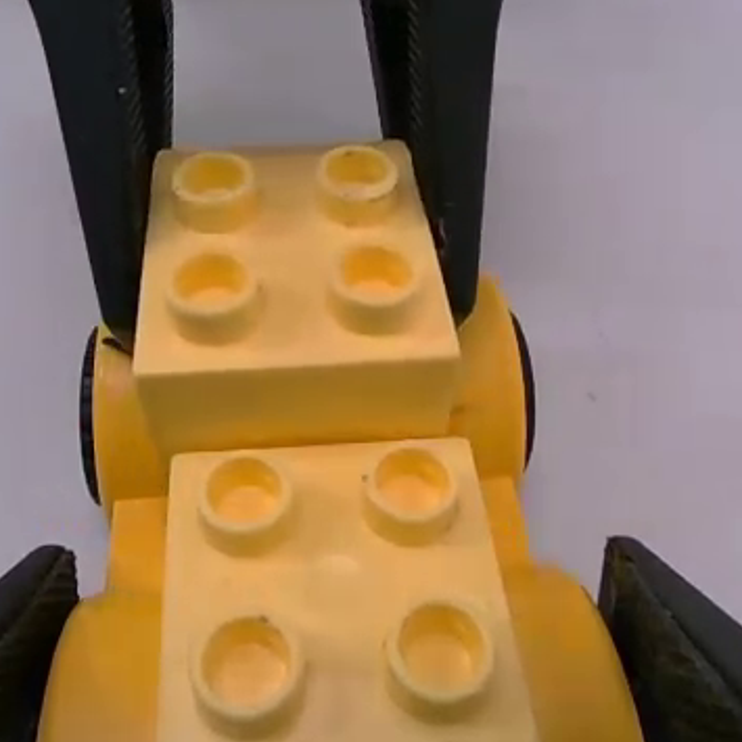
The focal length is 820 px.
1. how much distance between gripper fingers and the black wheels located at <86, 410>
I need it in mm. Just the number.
40
